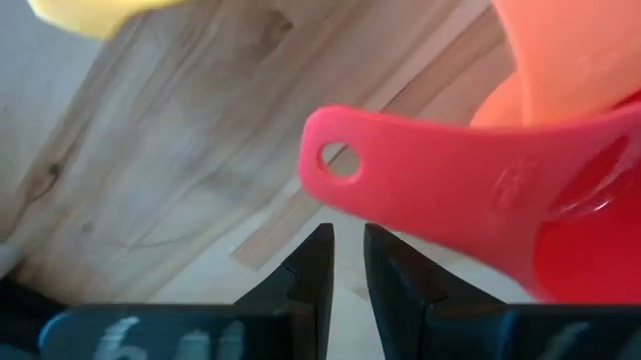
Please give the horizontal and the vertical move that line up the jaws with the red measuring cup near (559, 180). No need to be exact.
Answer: right by 0.05 meters and up by 0.03 meters
